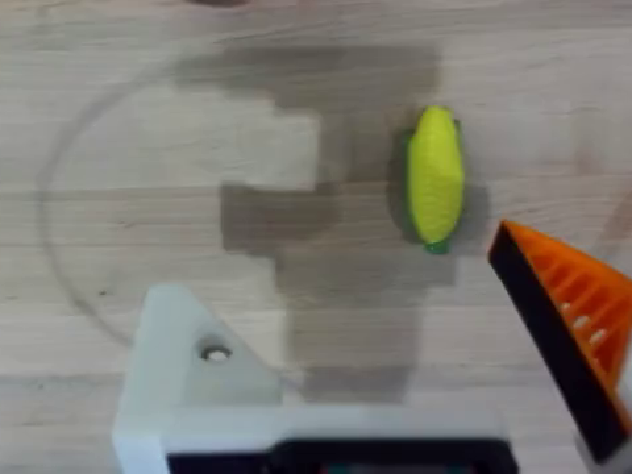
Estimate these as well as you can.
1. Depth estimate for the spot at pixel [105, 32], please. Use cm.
Somewhere near 32.0 cm.
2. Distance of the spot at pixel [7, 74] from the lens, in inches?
Estimated at 12.7 in.
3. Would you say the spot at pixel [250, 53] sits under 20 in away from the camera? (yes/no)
Yes
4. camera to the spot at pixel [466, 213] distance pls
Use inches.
About 13.6 in.
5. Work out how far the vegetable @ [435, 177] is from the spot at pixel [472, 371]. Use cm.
It's about 15.0 cm.
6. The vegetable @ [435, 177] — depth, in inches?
It's 12.1 in away.
